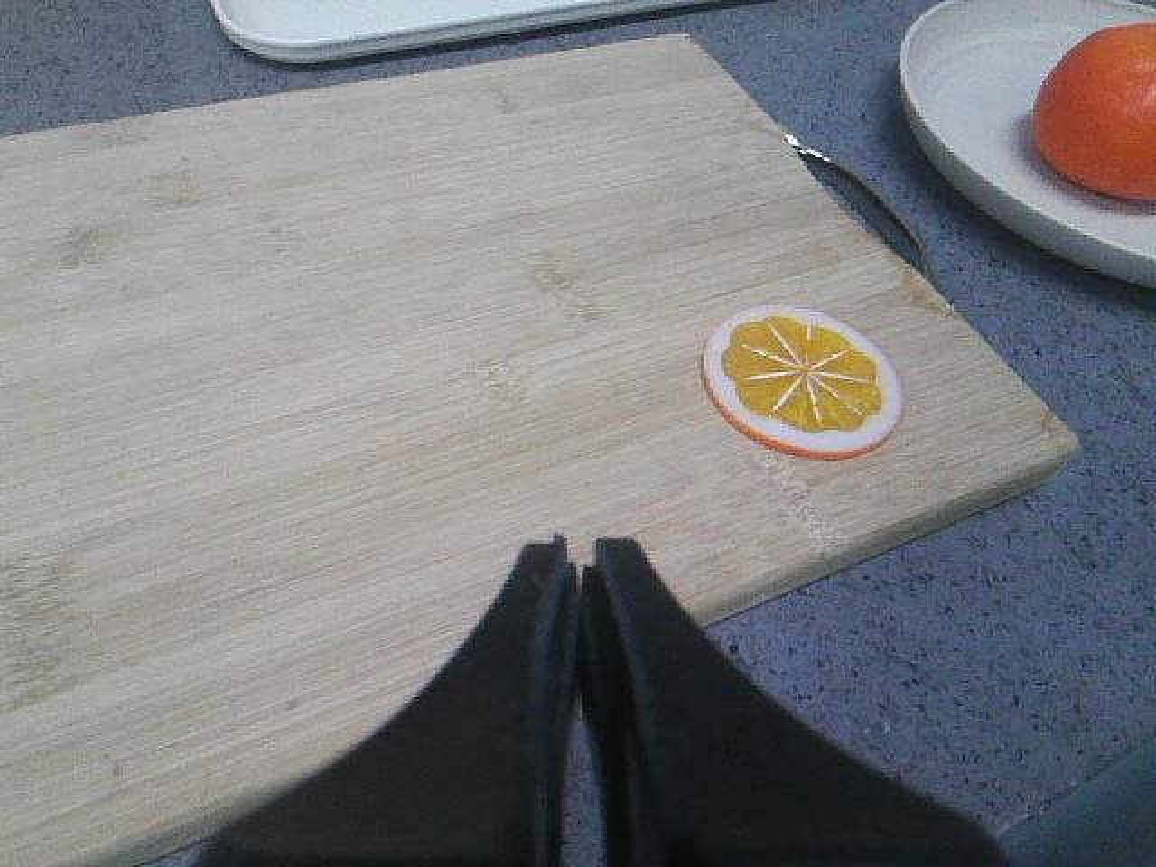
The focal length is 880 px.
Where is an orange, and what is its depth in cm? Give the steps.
Pixel: (792, 374)
Edge pixels: (713, 338), (892, 427)
Span in pixels = √((892 − 713)² + (427 − 338)²) = 200 px
Physical span ≈ 5.7 cm
Distance from the camera = focal length × physical span / span in pixels = 880 × 5.7 / 200 = 25.1 cm
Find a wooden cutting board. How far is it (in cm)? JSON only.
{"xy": [351, 342], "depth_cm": 25.9}
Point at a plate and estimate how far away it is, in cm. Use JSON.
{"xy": [978, 58], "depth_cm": 41.9}
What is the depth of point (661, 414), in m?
0.253
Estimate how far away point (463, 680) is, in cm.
8.3
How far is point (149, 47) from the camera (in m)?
0.371
